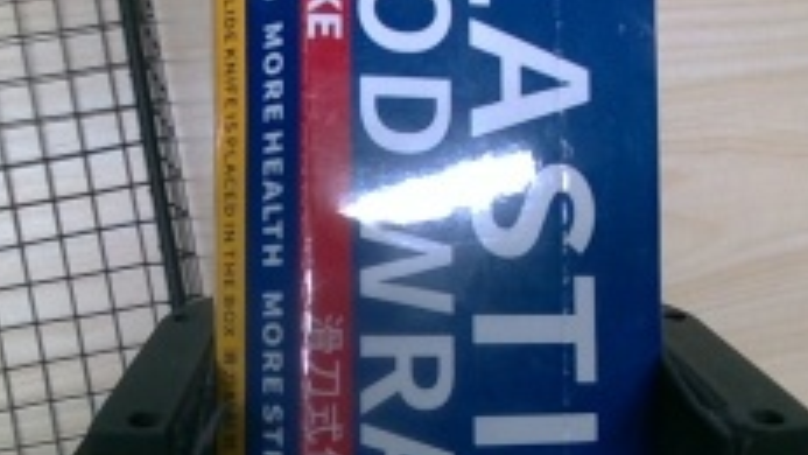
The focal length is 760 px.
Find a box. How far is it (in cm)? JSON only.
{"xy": [438, 134], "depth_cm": 8.1}
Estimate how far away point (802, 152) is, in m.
0.272
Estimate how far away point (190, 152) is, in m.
0.247
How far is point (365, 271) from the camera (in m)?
0.078
